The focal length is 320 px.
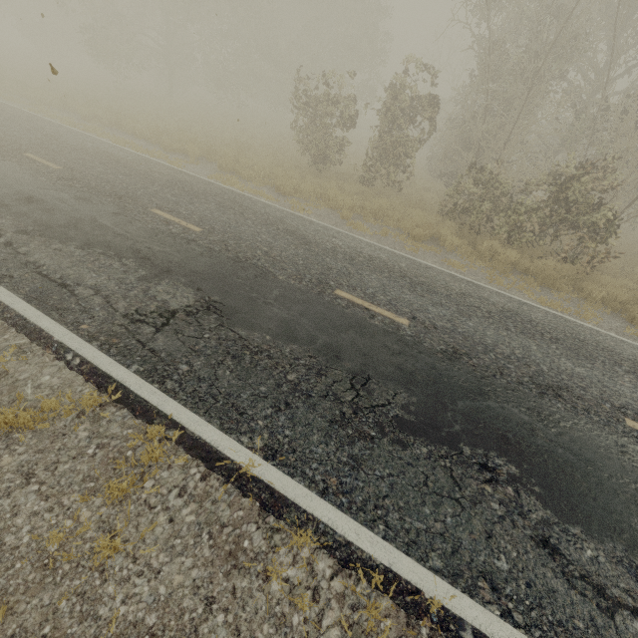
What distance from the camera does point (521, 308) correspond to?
7.53 meters

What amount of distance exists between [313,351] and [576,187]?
9.83m

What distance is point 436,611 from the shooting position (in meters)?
2.62

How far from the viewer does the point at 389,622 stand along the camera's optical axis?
8.42ft

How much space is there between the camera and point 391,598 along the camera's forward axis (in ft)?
8.81

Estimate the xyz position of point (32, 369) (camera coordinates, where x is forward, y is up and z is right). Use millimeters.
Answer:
(3785, -597, -3401)

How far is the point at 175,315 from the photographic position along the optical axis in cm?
479

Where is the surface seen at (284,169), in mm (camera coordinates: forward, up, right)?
(13406, 6263, -1445)

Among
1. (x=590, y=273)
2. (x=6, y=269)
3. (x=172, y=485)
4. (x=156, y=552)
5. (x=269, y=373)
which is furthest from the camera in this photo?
(x=590, y=273)

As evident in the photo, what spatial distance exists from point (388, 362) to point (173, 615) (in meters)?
3.60

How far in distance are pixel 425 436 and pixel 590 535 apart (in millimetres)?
1816

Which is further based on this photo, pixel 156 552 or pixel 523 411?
pixel 523 411

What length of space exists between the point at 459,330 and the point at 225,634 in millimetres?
5351

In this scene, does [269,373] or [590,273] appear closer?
[269,373]

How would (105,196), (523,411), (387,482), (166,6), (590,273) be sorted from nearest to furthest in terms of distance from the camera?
1. (387,482)
2. (523,411)
3. (105,196)
4. (590,273)
5. (166,6)

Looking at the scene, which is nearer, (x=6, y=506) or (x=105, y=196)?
(x=6, y=506)

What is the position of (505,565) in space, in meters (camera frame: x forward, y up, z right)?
(2.94, -2.28, 1.72)

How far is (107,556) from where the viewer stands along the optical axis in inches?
101

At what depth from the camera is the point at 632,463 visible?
4.17m

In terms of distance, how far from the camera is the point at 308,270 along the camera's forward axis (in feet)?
22.0

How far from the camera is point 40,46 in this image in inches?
1220

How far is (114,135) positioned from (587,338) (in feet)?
59.5

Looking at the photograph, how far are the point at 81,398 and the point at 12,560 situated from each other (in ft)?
4.66
